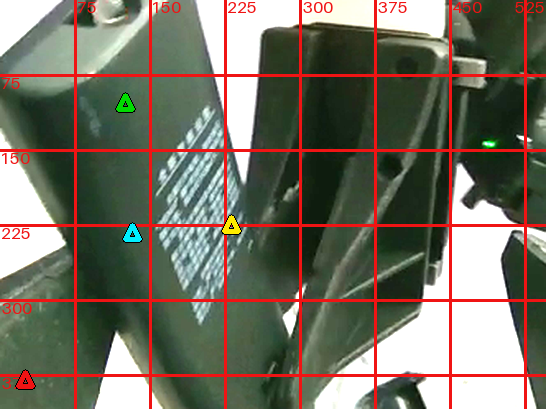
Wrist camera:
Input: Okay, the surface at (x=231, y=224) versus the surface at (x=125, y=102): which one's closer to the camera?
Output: Between the surface at (x=231, y=224) and the surface at (x=125, y=102), the one closer to the camera is the surface at (x=125, y=102).
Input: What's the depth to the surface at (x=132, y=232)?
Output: Judging by eye, the surface at (x=132, y=232) is 0.114 m from the camera.
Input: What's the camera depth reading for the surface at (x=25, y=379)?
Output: From where the picture was taken, the surface at (x=25, y=379) is about 0.105 m away.
